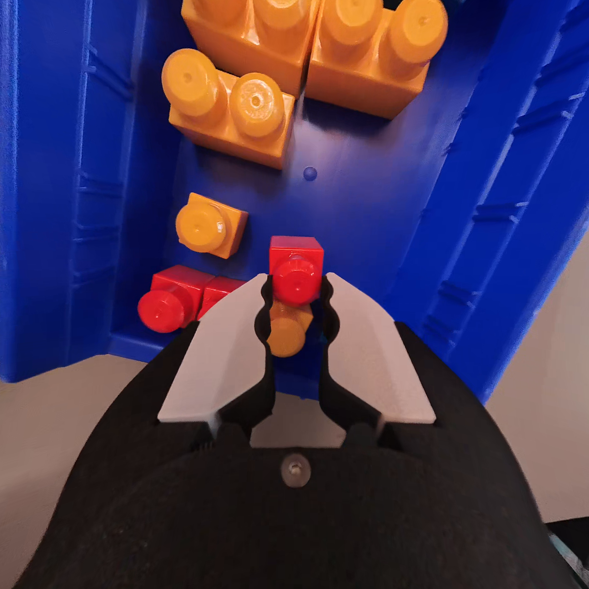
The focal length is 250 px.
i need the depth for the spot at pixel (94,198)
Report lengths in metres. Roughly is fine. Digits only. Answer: 0.12
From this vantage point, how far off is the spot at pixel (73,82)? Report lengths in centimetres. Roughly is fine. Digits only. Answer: 10
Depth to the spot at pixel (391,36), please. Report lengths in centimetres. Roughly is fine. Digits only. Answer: 12
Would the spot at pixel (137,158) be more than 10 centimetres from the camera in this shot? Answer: yep
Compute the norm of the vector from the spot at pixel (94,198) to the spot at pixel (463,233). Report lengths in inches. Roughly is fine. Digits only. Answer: 8
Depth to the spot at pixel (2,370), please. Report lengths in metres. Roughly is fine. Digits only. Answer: 0.11
